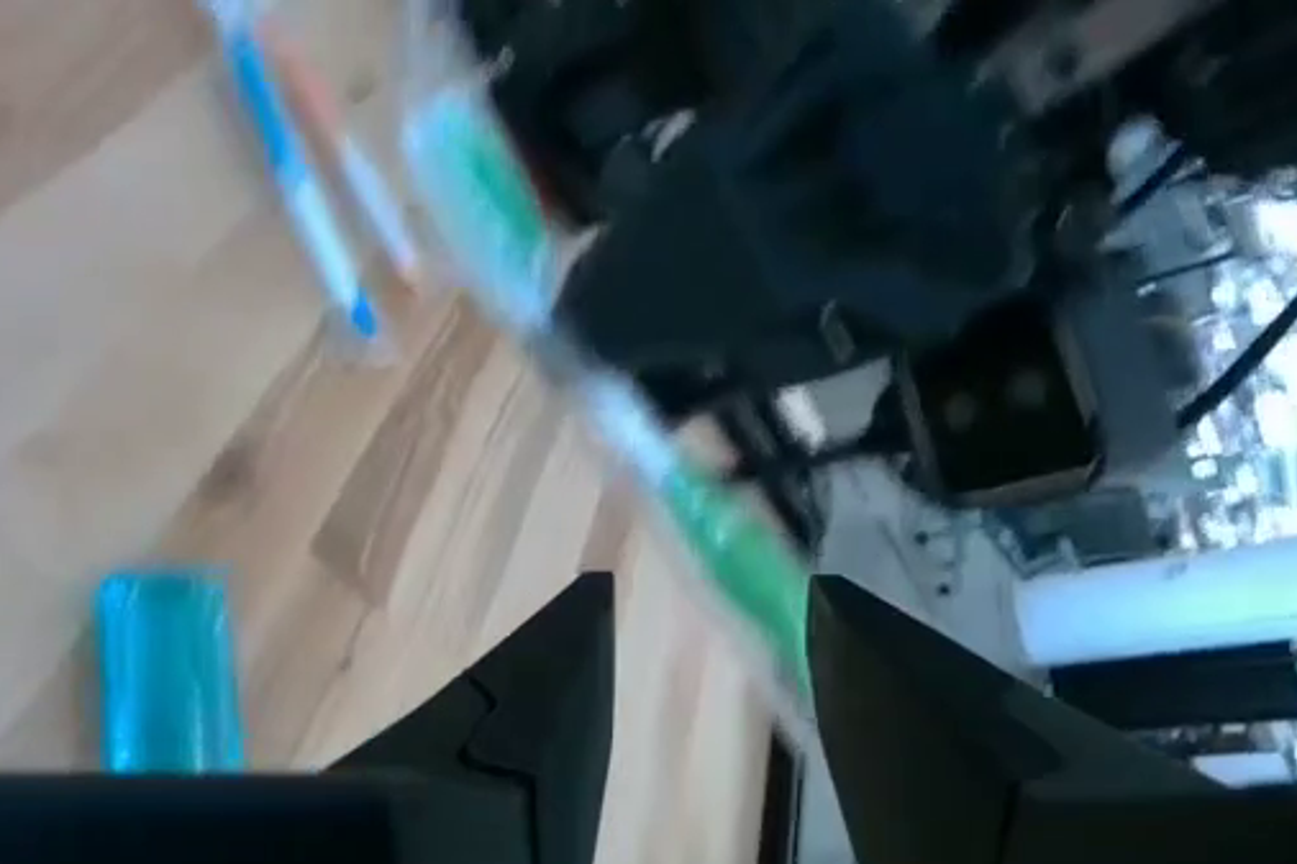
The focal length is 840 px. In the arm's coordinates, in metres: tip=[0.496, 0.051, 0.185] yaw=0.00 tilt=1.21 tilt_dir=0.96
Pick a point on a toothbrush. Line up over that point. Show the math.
Toothbrush: at (311, 214)
Going straight down, the gripper lands at: (11, 750)
Error right in the image: about 0.036 m
Error up in the image: about 0.209 m
Image right, in the arm's axes = (cos(yaw), sin(yaw)) = (cos(0.00), sin(0.00)) = (1.000, 0.000)
Image up, in the arm's axes = (-sin(yaw), cos(yaw)) = (0.000, 1.000)
Move = error right * image right + error up * image up = 0.036 * (1.000, 0.000) + 0.209 * (0.000, 1.000) = (0.036, 0.209) m
Target = tip + move = (0.496, 0.051) + (0.036, 0.209) = (0.532, 0.260) m
Length of the move = sqrt(0.036^2 + 0.209^2) = 0.212 m
Lined up before the move (within 0.02 m)? 0.212 >= 0.02, so no
